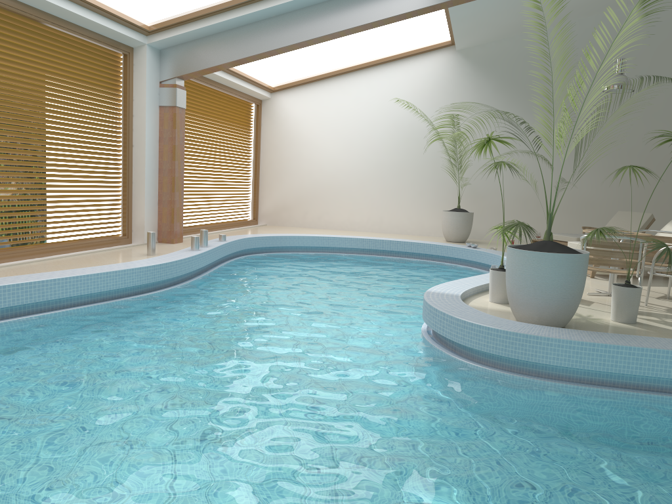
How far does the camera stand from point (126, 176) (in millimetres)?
8981

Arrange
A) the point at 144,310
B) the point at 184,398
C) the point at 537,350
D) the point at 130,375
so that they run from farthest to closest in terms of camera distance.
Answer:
the point at 144,310 → the point at 537,350 → the point at 130,375 → the point at 184,398

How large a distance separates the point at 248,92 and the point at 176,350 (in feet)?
31.3

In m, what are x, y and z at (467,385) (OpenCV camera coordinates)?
(0.93, 0.94, 4.09)

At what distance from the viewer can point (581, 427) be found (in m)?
3.45

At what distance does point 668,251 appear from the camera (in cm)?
486

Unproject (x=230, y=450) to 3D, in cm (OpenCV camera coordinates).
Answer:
(-54, 100, 294)

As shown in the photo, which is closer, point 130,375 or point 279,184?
point 130,375

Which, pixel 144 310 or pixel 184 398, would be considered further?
pixel 144 310

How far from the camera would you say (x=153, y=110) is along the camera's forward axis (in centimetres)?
914

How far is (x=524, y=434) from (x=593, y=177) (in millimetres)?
10453

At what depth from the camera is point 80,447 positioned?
9.49ft

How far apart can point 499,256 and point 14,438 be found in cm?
783

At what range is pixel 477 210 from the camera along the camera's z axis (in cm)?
1306

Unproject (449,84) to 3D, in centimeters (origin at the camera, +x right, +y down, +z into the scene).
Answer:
(253, -371, 1294)

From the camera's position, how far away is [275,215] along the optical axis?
14249 millimetres

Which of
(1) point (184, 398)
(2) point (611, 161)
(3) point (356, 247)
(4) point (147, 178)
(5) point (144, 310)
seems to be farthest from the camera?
(2) point (611, 161)

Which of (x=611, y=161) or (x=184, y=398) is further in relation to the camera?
(x=611, y=161)

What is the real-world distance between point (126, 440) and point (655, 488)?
2.62 metres

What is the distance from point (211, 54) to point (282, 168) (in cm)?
524

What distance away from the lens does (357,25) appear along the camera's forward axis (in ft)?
27.5

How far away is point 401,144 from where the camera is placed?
1332 cm

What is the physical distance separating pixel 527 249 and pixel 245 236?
21.2 ft
